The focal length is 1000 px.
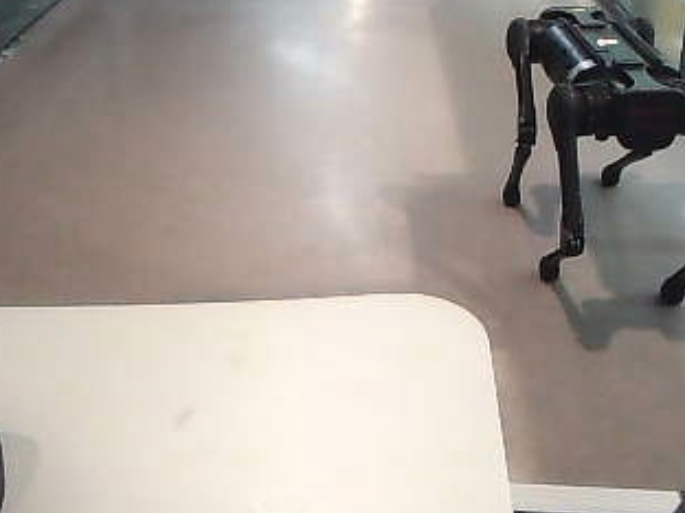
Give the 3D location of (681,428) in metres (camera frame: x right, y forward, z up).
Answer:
(0.539, 1.599, -0.273)

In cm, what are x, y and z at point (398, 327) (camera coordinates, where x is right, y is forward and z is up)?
(3.3, 58.8, -4.2)

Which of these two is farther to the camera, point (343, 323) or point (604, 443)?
point (604, 443)

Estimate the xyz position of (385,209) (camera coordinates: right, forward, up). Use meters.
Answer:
(0.101, 2.336, 0.111)

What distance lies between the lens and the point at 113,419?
0.513 m

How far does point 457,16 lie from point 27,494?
3.622 metres

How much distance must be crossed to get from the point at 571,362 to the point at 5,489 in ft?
4.652

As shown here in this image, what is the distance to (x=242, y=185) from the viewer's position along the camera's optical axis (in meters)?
2.469

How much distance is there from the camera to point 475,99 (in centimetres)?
302.4

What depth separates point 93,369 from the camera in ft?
1.814

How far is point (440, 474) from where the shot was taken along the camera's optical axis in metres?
0.475

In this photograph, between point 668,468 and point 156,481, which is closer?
point 156,481

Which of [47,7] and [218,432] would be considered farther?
[47,7]

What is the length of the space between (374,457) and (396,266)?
1.611 meters

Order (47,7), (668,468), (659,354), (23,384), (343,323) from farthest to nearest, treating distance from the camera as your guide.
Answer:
1. (47,7)
2. (659,354)
3. (668,468)
4. (343,323)
5. (23,384)

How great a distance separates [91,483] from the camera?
47.0 cm

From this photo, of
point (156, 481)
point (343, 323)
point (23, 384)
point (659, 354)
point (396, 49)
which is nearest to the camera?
point (156, 481)

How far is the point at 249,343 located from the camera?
57.5cm

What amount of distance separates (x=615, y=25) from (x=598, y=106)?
47.4 centimetres

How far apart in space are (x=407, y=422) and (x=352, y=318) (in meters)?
0.104

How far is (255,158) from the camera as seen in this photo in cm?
261.5

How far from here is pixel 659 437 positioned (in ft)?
5.191

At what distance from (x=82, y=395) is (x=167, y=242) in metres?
1.675
